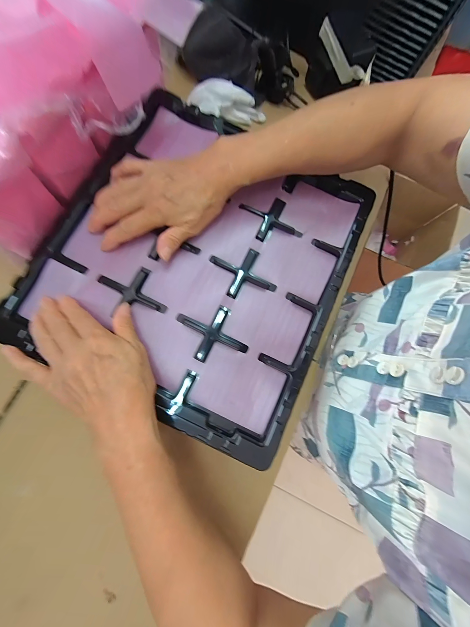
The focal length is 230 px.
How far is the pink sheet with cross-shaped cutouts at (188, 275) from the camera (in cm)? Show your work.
Opposite edges: (77, 222), (306, 333)
Actual span ≈ 31.5 cm
Span in the image = √((306 - 77)² + (333 - 222)²) = 254 px
Distance from the camera = focal length × actual span / span in the image = 230 × 31.5 / 254 = 28.5 cm
